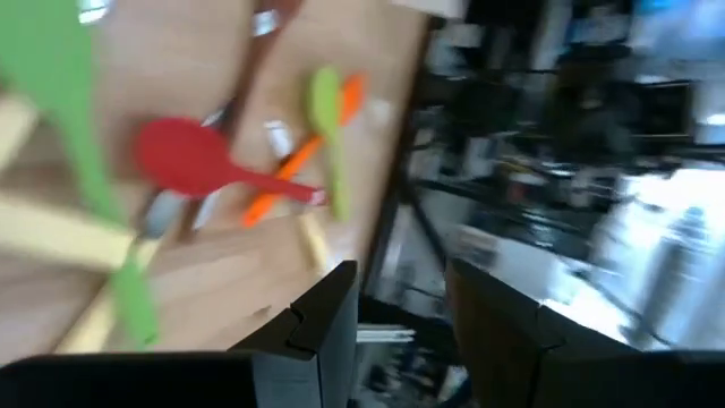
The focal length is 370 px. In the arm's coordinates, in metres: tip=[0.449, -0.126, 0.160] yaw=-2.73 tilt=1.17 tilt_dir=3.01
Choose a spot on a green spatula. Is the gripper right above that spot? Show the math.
Green spatula: pixel (47, 52)
Where the gripper would land: (85, 142)
Gap right in the image: about 0.009 m, after correcting for the viewing angle (in raw pixels, the point is left of the landing spot)
Gap up in the image: about 0.034 m
Image right, in the arm's axes = (cos(yaw), sin(yaw)) = (cos(-2.73), sin(-2.73)) = (-0.916, -0.400)
Image up, in the arm's axes = (-sin(yaw), cos(yaw)) = (0.400, -0.916)
Move = gap right * image right + gap up * image up = 0.009 * (-0.916, -0.400) + 0.034 * (0.400, -0.916) = (0.005, -0.035) m
Goal = tip + move = (0.449, -0.126) + (0.005, -0.035) = (0.454, -0.161) m
Length of the move = sqrt(0.005^2 + (-0.035)^2) = 0.035 m
Lined up (within 0.02 m)? 0.035 >= 0.02, so no
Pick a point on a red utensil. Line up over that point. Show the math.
Red utensil: pixel (179, 149)
Where the gripper would land: (85, 142)
Gap right in the image: about 0.037 m
Gap up in the image: about -0.031 m
Image right, in the arm's axes = (cos(yaw), sin(yaw)) = (cos(-2.73), sin(-2.73)) = (-0.916, -0.400)
Image up, in the arm's axes = (-sin(yaw), cos(yaw)) = (0.400, -0.916)
Move = gap right * image right + gap up * image up = 0.037 * (-0.916, -0.400) + (-0.031) * (0.400, -0.916) = (-0.046, 0.014) m
Goal = tip + move = (0.449, -0.126) + (-0.046, 0.014) = (0.403, -0.112) m
Length of the move = sqrt((-0.046)^2 + 0.014^2) = 0.048 m
Lined up to begin with (within 0.02 m)? 0.048 >= 0.02, so no
